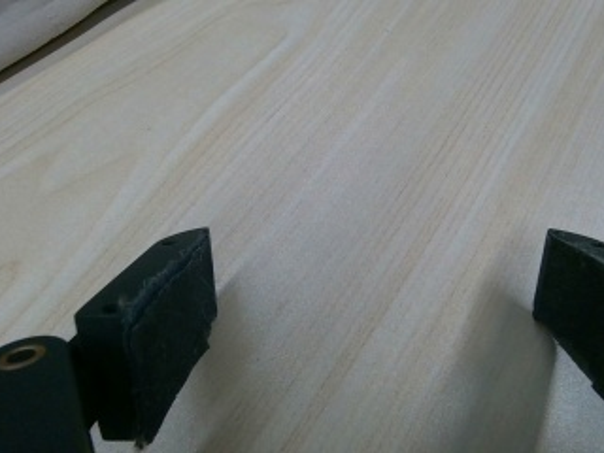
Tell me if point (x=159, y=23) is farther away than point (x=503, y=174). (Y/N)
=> Y
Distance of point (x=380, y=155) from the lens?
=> 125 mm
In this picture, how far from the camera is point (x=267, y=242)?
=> 115 mm
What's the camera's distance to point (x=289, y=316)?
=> 104 mm
